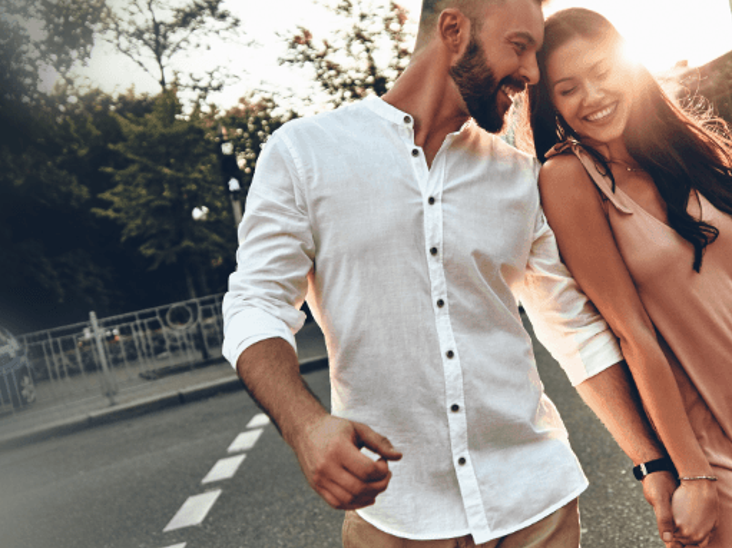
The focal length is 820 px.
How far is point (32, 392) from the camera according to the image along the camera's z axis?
43.2 feet

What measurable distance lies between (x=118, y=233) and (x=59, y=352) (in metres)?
20.4

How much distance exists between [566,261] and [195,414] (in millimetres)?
8803

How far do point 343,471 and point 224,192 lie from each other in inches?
787

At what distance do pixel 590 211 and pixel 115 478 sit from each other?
6.14m

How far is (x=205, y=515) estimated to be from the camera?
17.1ft

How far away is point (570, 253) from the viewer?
181 centimetres

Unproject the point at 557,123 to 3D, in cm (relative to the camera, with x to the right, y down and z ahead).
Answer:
(47, -37, 199)

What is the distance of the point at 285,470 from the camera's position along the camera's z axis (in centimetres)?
607

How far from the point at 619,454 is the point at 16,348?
35.7 feet

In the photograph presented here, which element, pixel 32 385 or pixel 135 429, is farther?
pixel 32 385

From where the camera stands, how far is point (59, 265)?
28182mm

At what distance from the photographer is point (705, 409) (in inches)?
70.1

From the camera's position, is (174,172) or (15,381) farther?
(174,172)

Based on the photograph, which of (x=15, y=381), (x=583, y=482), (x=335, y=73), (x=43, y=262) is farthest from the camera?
(x=43, y=262)

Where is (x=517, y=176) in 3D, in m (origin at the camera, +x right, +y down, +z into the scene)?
(0.35, -0.22, 1.86)

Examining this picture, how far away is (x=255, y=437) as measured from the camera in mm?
7525

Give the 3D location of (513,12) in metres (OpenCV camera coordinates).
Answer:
(0.33, -0.59, 1.82)

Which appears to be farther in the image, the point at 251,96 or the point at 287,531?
the point at 251,96

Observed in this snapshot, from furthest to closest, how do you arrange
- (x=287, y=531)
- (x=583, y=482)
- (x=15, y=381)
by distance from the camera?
(x=15, y=381)
(x=287, y=531)
(x=583, y=482)

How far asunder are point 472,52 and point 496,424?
82cm

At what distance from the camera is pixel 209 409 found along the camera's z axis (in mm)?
10231

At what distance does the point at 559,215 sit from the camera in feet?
5.96
